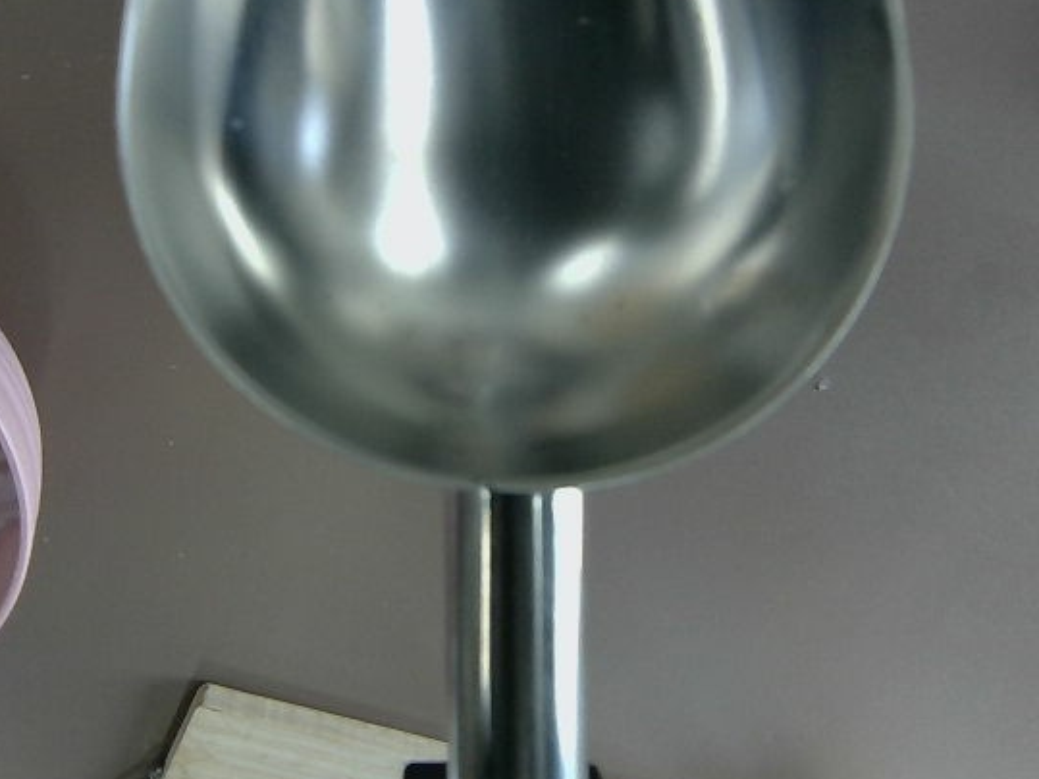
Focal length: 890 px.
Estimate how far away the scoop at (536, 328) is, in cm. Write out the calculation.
Actual span ≈ 8.7 cm
Endpoints: (189, 328), (845, 328)
Apparent span = 845 - 189 = 656 px
Distance from the camera = focal length · actual span / apparent span = 890 · 8.7 / 656 = 11.8 cm
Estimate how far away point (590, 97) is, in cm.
12.7
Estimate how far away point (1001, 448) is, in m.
0.442
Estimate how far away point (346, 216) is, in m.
0.121
